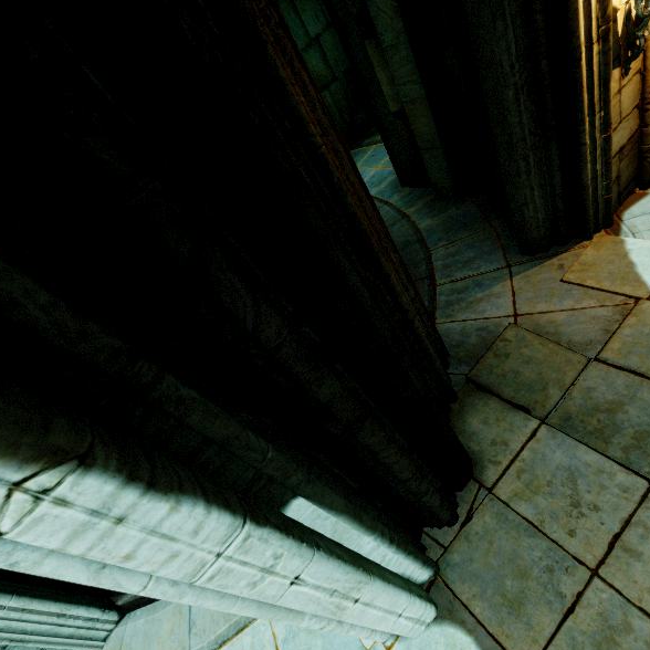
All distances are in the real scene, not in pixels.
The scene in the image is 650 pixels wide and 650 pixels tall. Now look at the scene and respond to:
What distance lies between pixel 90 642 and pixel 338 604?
395 centimetres

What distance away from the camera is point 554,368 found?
3.43 m

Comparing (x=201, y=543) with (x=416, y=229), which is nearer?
(x=201, y=543)

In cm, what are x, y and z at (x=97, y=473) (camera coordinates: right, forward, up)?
(-60, 94, -39)

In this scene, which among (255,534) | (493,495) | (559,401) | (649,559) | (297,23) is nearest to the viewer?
(255,534)

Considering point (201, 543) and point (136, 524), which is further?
point (201, 543)

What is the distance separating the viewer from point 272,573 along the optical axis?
1.49 meters

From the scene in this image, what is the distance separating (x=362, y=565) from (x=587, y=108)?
426 cm

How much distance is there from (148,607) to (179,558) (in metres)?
4.08

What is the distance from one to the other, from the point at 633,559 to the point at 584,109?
365cm

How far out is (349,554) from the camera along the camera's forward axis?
203cm

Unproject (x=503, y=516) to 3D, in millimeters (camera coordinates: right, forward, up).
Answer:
(1466, 2959, -1567)

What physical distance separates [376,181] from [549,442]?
6.56 meters

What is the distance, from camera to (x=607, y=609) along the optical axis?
236 centimetres

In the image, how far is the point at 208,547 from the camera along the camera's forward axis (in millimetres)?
1246

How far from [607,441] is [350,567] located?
242cm

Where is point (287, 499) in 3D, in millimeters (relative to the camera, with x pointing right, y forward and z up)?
(-174, 1675, -812)

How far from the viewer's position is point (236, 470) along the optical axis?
1442 millimetres

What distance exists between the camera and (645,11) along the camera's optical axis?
2.94 meters

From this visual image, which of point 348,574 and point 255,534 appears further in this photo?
point 348,574

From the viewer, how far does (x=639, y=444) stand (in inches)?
111

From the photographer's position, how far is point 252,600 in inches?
69.0

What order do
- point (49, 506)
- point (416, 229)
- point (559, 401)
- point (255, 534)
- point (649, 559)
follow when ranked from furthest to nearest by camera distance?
point (416, 229) → point (559, 401) → point (649, 559) → point (255, 534) → point (49, 506)
